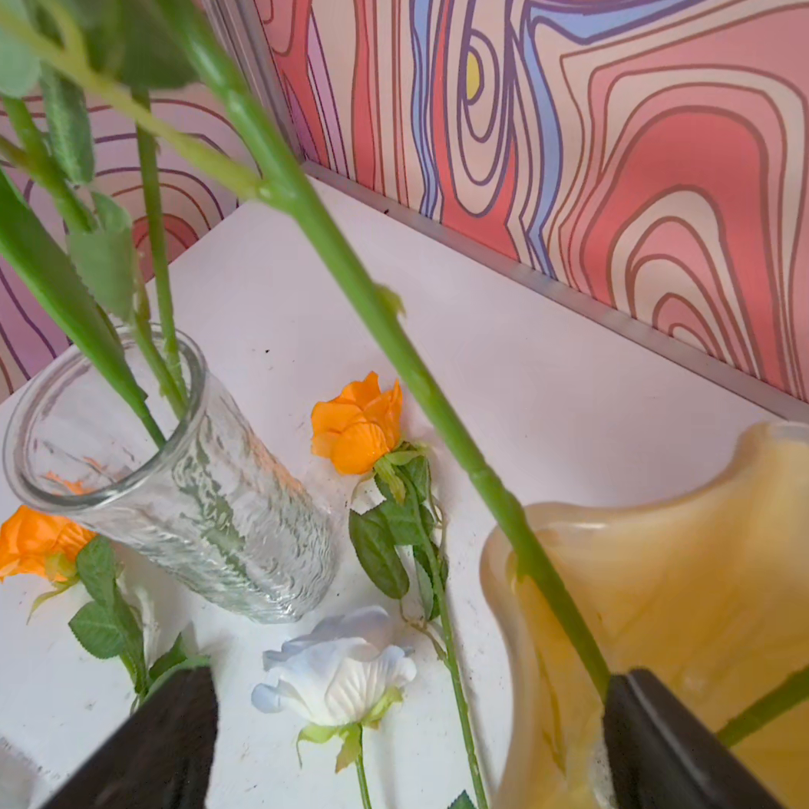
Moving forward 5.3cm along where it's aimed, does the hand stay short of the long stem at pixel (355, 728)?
yes
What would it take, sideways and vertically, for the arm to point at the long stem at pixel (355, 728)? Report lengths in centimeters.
left 3.8cm, down 19.2cm
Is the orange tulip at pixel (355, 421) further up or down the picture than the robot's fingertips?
up
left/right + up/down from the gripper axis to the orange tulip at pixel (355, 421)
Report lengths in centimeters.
left 4.7cm, down 7.9cm
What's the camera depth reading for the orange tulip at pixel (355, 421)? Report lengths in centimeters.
35.5cm
